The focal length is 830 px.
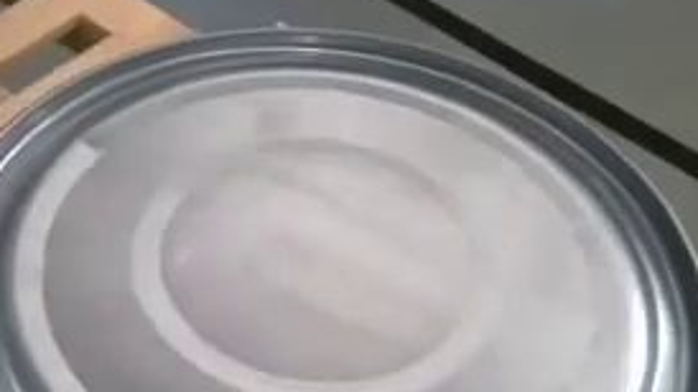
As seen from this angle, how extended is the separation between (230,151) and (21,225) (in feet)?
0.091

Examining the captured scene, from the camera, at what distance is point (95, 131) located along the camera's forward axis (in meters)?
0.103

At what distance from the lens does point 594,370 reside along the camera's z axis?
92 mm

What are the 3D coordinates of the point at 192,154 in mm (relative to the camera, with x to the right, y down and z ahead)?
(-20, -5, 104)

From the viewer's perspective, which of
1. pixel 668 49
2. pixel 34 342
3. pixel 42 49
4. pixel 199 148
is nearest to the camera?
pixel 34 342

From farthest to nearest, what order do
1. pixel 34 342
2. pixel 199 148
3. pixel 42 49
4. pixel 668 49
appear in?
pixel 668 49 > pixel 42 49 > pixel 199 148 > pixel 34 342

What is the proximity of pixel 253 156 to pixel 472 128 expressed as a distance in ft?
0.097

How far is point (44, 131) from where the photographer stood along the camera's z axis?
0.334 ft

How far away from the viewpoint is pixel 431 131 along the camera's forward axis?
0.112 meters

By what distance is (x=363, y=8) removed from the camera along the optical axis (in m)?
1.986

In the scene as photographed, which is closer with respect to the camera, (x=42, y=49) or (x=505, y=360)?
(x=505, y=360)

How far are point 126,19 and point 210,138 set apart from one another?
125mm

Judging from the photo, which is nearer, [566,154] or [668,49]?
[566,154]

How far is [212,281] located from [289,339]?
1.1 centimetres

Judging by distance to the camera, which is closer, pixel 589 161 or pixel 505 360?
pixel 505 360

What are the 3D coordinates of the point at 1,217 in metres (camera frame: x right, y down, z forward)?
(-0.041, 0.002, 0.092)

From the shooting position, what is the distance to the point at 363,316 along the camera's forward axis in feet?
0.306

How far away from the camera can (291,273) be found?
0.095 m

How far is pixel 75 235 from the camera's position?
0.093m

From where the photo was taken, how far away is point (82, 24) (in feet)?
0.705

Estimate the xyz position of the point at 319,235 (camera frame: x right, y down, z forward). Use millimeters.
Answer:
(-4, 5, 99)

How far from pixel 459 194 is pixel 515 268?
1.2 centimetres
